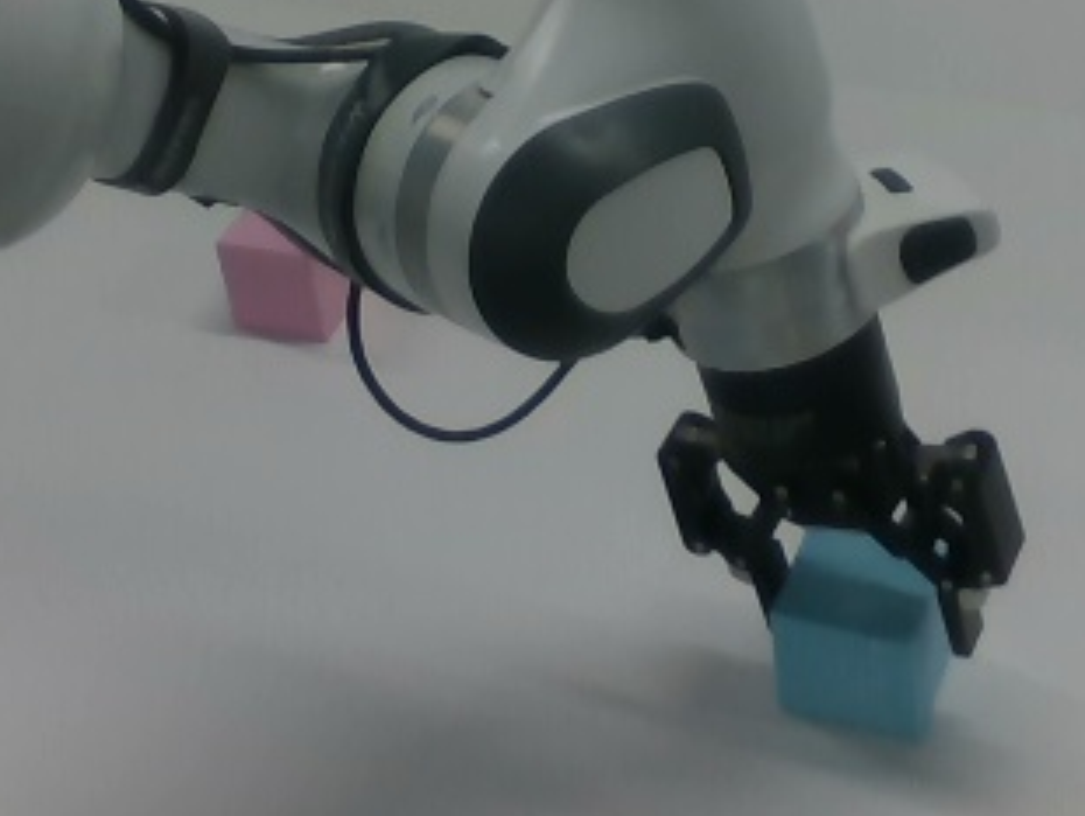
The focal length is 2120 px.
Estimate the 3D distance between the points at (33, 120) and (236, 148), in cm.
18.7
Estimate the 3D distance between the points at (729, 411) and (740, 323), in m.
0.055
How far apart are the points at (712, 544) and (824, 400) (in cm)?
12.9
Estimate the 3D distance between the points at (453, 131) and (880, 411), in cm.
22.2
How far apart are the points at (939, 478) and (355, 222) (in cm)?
25.9
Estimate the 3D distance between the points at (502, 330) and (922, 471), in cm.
21.9
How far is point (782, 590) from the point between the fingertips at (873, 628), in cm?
4.2
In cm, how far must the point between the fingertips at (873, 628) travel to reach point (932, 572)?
6.5
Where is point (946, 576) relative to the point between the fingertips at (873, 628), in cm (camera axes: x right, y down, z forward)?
1.9, -3.4, -5.5
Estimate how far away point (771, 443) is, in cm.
81.7
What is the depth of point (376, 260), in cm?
75.1
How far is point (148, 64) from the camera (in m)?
0.716
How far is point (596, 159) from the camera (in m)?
0.693
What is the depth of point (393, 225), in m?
0.730
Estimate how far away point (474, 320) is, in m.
0.715
